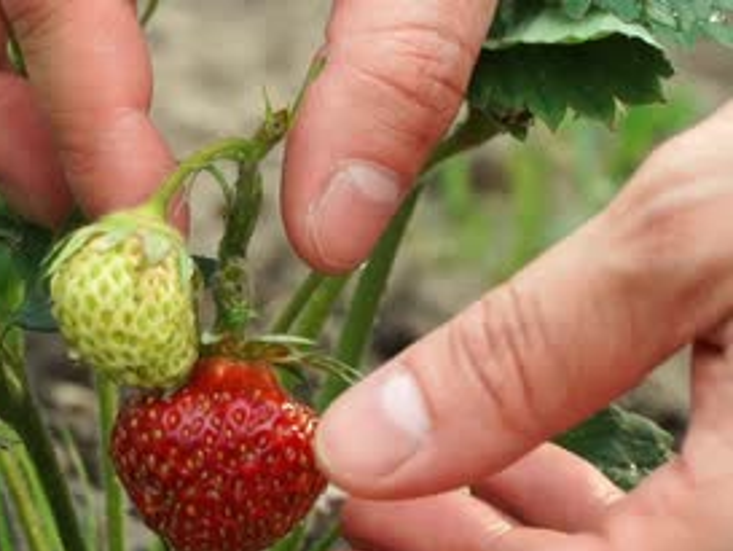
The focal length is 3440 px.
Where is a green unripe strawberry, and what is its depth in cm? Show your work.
Pixel: (127, 299)
Edge pixels: (100, 221), (159, 385)
Span in the image = sqrt((159 - 100)^2 + (385 - 221)^2) = 174 px
True span: about 2.2 cm
Depth = focal length * true span / span in the image = 3440 * 2.2 / 174 = 43.5 cm
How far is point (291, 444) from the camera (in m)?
0.461
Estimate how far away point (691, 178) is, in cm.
42.9
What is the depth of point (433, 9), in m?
0.465
